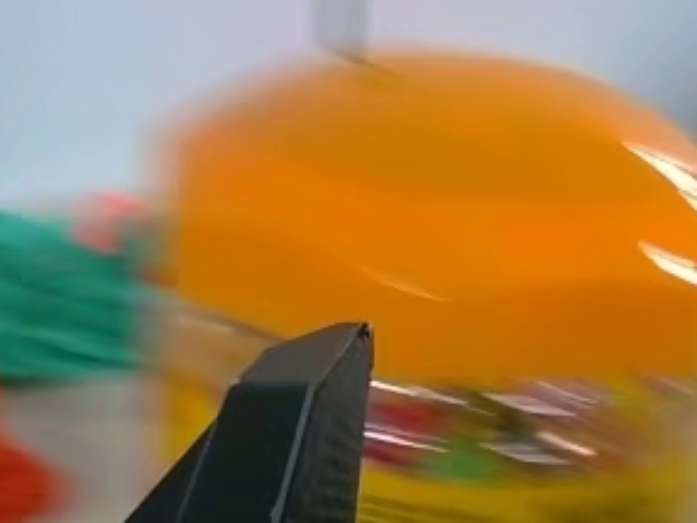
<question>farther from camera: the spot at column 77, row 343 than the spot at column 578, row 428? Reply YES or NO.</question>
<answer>YES</answer>
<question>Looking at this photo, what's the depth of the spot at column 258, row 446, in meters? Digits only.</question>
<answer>0.072</answer>
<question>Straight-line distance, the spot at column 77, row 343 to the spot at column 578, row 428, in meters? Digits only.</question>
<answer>0.388</answer>
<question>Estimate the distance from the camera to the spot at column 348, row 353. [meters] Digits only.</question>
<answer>0.091</answer>
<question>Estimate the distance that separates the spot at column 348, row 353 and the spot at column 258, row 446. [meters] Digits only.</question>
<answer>0.021</answer>
